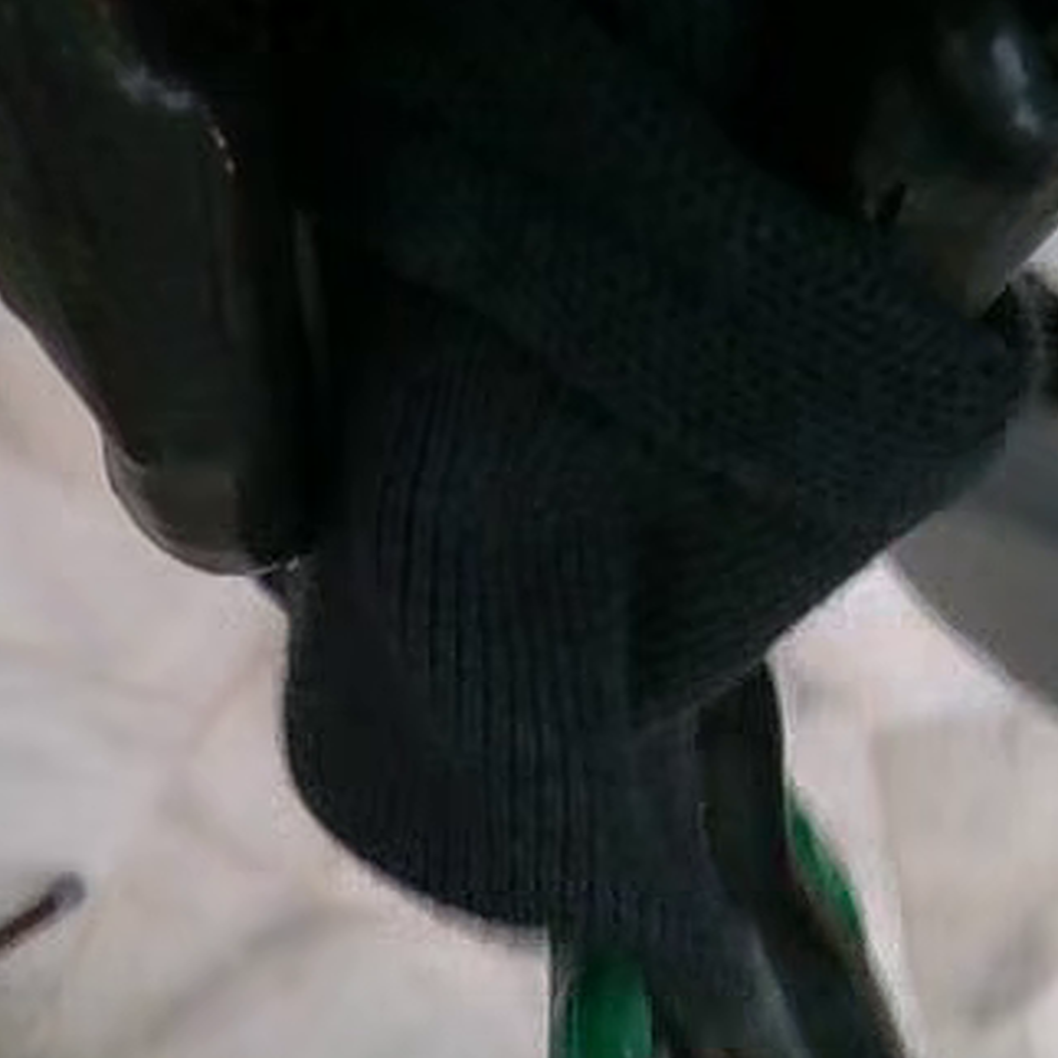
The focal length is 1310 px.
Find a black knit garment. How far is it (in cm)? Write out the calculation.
Position in the image: (650, 397)
Endpoints: (332, 410), (1010, 418)
Apparent span = √((1010 − 332)² + (418 − 410)²) = 678 px
Real span ≈ 3.5 cm
Depth = focal length × real span ÷ apparent span = 1310 × 3.5 ÷ 678 = 6.8 cm
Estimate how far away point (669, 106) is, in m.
0.058
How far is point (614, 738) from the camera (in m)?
0.072
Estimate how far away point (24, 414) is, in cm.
85.4
